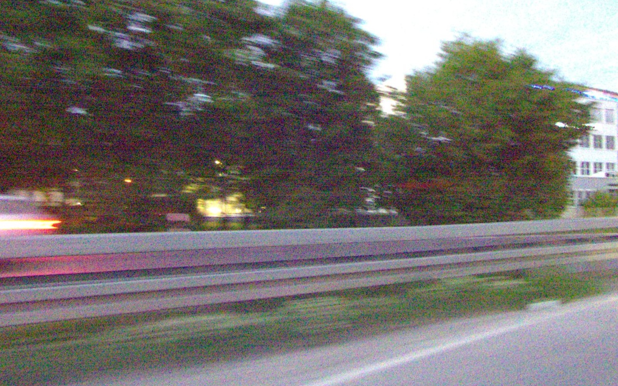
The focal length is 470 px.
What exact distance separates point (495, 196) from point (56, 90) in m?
20.3

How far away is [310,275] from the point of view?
5634 mm

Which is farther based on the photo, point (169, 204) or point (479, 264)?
point (169, 204)

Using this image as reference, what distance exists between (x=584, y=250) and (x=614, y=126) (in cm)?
7200

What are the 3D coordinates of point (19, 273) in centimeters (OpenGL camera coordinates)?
(-575, -153, -908)

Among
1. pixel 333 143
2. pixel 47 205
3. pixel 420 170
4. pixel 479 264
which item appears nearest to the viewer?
pixel 479 264

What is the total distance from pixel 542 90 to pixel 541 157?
4.13 metres

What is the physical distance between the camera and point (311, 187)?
64.8ft

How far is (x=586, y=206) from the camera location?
54450 millimetres

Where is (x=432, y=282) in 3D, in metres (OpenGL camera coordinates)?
(1.81, -1.27, -6.95)

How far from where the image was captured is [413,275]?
6.47 m

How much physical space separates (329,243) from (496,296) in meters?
2.72

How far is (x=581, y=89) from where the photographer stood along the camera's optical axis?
24.8 meters

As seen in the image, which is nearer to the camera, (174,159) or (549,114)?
(174,159)

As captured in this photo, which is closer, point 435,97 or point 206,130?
point 206,130

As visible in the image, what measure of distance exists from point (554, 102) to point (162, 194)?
1913 centimetres

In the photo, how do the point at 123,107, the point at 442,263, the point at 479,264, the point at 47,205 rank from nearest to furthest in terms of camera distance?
the point at 442,263 < the point at 479,264 < the point at 47,205 < the point at 123,107

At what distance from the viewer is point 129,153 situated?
1667 cm

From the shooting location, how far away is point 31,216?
379 inches

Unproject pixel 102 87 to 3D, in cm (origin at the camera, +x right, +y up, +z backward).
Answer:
(-705, 346, -1578)

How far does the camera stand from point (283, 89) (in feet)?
58.6

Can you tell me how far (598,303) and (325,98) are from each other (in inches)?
524

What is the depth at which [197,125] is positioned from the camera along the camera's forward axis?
1785cm
